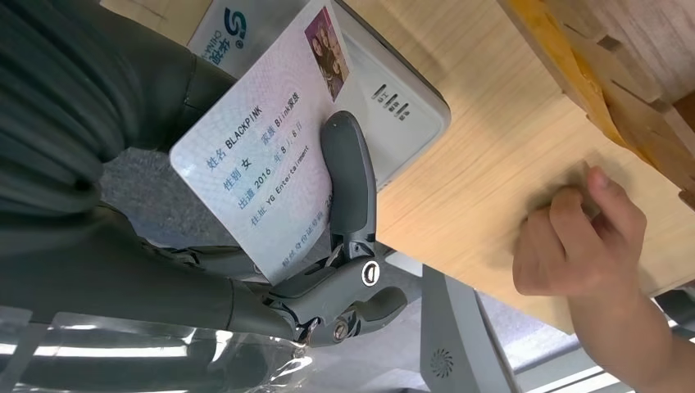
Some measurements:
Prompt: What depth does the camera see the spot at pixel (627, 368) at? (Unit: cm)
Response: Around 40 centimetres.

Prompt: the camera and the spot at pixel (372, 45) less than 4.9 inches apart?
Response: No.

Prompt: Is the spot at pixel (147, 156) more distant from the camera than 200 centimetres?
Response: No.

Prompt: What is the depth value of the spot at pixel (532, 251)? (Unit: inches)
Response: Around 12 inches.

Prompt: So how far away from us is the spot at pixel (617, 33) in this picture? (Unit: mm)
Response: Around 99 millimetres.

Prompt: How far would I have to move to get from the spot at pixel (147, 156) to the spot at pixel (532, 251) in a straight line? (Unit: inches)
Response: Around 43 inches.

